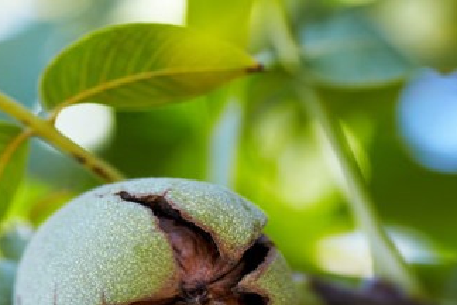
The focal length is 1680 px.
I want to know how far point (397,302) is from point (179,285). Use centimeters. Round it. roughly 10 centimeters
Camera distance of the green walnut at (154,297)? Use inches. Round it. roughly 11 inches
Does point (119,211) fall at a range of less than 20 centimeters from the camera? no
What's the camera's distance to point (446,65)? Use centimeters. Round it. roughly 38 centimeters
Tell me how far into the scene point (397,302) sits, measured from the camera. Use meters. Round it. roughly 0.36 meters
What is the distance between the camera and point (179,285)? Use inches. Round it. roughly 11 inches
